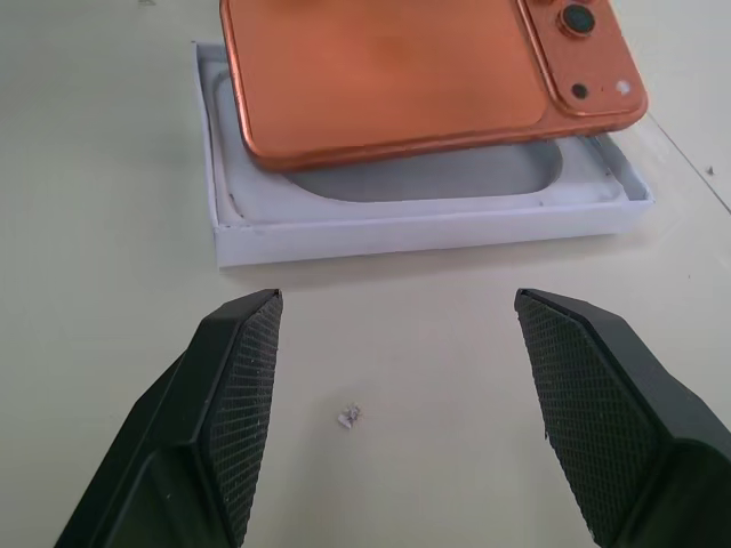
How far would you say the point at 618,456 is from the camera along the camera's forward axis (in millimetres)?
64

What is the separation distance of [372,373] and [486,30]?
15.2 centimetres

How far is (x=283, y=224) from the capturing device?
0.152 meters

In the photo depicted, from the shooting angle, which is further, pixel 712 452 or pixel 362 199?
pixel 362 199

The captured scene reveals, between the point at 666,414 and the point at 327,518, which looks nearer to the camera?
the point at 666,414

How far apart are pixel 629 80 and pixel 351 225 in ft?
0.486

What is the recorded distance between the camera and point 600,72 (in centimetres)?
19.7

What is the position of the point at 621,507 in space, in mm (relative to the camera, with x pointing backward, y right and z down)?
(-63, 37, 33)

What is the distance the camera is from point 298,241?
155 millimetres

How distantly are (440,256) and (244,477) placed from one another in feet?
0.403

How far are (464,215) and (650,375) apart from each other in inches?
4.52

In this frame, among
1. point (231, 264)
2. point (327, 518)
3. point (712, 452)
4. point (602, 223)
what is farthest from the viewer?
point (602, 223)

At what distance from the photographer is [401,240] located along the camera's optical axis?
6.69 inches

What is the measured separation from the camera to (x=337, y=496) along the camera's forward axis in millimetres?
113

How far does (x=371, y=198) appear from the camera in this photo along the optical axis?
18.0 cm

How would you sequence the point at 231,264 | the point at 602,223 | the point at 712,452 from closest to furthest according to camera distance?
the point at 712,452 → the point at 231,264 → the point at 602,223

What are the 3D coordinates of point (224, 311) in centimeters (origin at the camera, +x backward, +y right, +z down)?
(-8.1, -2.4, 0.7)

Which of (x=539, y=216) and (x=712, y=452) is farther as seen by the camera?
(x=539, y=216)

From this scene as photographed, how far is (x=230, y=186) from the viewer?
15.9 centimetres

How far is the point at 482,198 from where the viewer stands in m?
0.183

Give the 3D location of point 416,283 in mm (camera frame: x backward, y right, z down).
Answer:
(-166, 21, 4)

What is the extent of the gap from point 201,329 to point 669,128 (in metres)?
0.307

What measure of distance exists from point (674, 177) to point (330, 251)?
0.207 m
